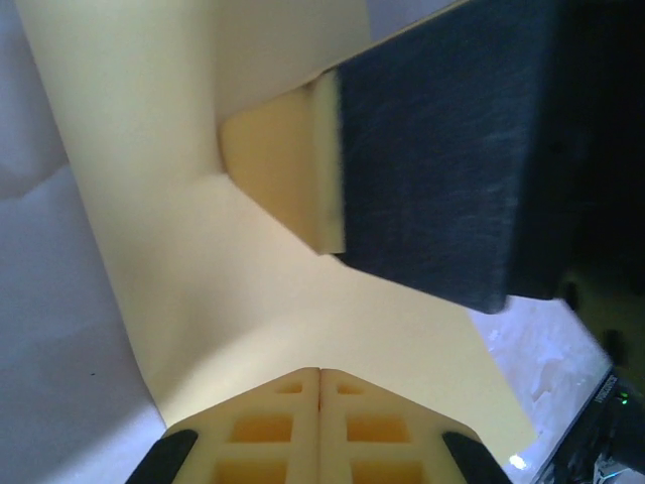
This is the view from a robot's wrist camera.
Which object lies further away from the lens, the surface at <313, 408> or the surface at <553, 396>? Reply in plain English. Checking the surface at <313, 408> against the surface at <553, 396>, the farther from the camera turns out to be the surface at <553, 396>.
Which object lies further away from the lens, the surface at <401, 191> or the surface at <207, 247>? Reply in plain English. Checking the surface at <401, 191> against the surface at <207, 247>, the farther from the camera turns out to be the surface at <207, 247>.
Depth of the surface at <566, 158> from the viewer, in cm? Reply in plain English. From the viewpoint of this photo, the surface at <566, 158> is 6.9 cm away.
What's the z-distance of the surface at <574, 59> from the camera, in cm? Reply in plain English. In this image, the depth of the surface at <574, 59> is roughly 6.4 cm.
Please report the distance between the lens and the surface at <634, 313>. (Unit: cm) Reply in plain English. The surface at <634, 313> appears at a camera distance of 6.8 cm.
